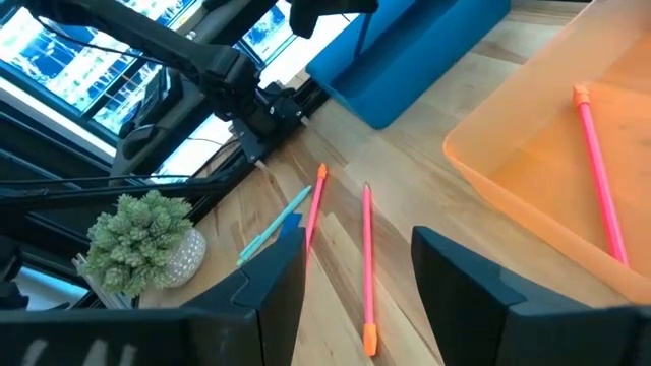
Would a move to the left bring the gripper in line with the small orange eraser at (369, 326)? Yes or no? No
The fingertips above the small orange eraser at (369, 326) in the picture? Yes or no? Yes.
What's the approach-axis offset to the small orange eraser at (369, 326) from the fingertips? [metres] Close to 0.125 m.
